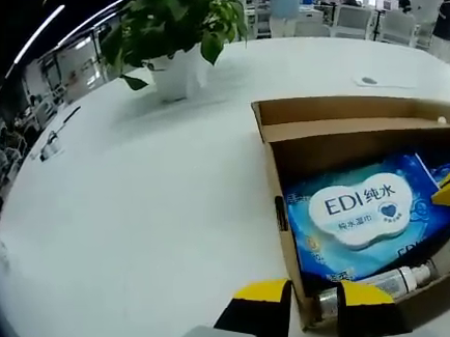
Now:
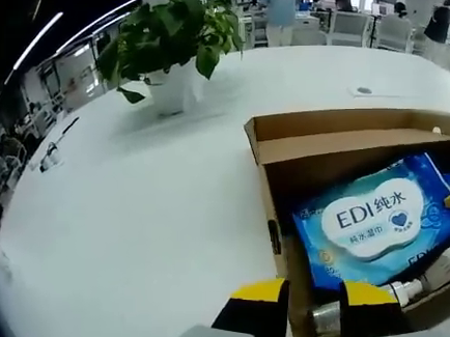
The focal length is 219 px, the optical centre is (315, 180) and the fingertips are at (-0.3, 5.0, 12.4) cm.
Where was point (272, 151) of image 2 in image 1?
[276, 134]
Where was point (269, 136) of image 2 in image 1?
[272, 121]
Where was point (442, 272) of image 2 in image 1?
out of view
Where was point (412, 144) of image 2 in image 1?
[418, 129]
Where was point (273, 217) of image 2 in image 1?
[280, 193]
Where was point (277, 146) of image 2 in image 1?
[281, 129]
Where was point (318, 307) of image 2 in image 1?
[321, 292]
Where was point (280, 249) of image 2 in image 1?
[287, 226]
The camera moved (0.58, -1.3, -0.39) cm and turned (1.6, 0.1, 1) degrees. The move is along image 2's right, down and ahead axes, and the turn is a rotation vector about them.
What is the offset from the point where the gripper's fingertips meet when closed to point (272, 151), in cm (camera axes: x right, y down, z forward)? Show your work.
In image 1: (276, 134)
Lens distortion: too large to triangulate
Depth by eye ≈ 24.6 cm
Right of the camera = (x − centre x) × depth / focal length = (272 − 315) × 24.6 / 219 = -4.8 cm
Down from the camera = (y − centre y) × depth / focal length = (151 − 180) × 24.6 / 219 = -3.3 cm
From the fingertips = (right, down, depth) − fingertips = (-4.8, -3.3, 24.6) − (-0.3, 5.0, 12.4) = (-4.5, -8.3, 12.2) cm
Between the fingers? no
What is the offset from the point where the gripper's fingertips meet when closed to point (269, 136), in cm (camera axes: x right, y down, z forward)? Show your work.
In image 1: (272, 121)
Lens distortion: small
Corrected for the turn = (272, 121) rotated by (-1.6, -0.1, -1) degrees = (271, 128)
Parallax in y = 128 − 136 = -8 px, too small to triangulate
Depth by eye ≈ 33.5 cm
Right of the camera ≈ -7.3 cm
Down from the camera ≈ -6.9 cm
From the fingertips = (right, down, depth) − fingertips = (-7.3, -6.9, 33.5) − (-0.3, 5.0, 12.4) = (-7.0, -11.9, 21.1) cm
Between the fingers? no
